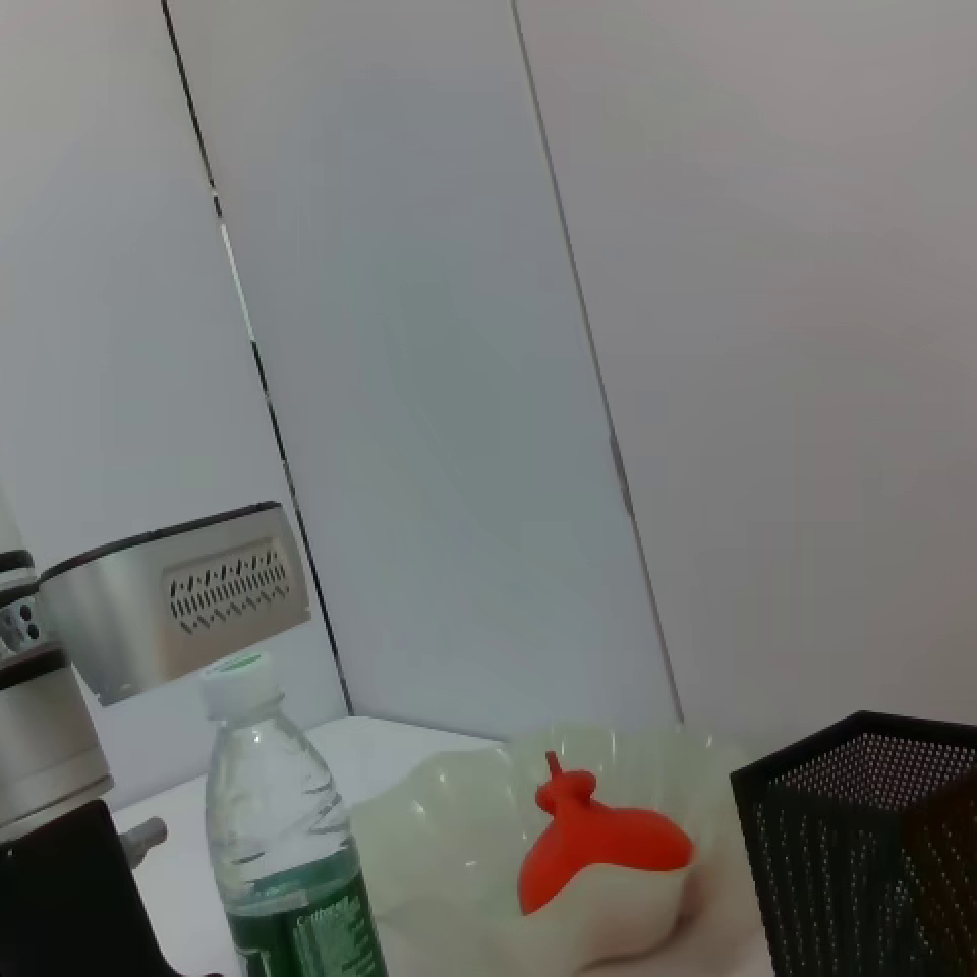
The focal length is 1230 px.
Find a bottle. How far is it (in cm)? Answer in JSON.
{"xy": [285, 859], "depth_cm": 49.9}
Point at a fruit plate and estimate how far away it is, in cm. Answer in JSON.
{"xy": [448, 835], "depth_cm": 66.6}
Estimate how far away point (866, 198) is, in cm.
54.4
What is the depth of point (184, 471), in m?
1.023
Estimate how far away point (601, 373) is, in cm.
71.4
